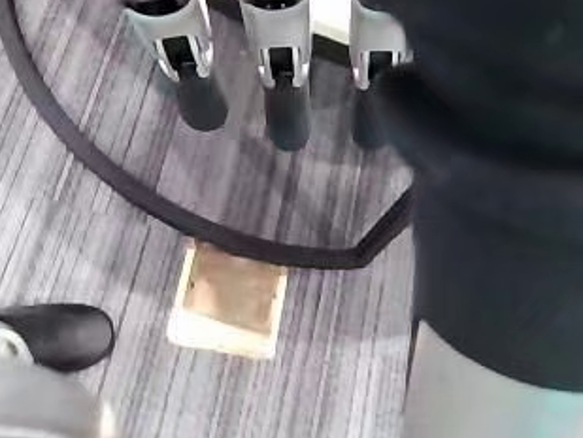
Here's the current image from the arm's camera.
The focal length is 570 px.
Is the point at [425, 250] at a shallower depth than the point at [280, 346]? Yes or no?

Yes

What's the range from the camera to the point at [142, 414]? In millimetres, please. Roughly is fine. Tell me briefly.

Close to 562 millimeters.

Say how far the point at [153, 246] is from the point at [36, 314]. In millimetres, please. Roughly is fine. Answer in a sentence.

It comes to 136 millimeters.

